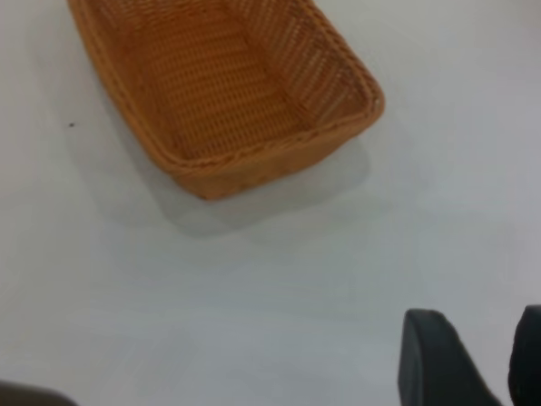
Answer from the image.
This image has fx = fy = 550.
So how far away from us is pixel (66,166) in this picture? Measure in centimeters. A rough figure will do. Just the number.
50
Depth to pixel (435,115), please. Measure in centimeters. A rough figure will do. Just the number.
56
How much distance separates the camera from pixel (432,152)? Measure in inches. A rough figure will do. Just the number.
21
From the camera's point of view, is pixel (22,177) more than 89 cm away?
no
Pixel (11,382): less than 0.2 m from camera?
no
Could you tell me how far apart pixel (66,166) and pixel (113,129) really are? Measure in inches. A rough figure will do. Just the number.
2
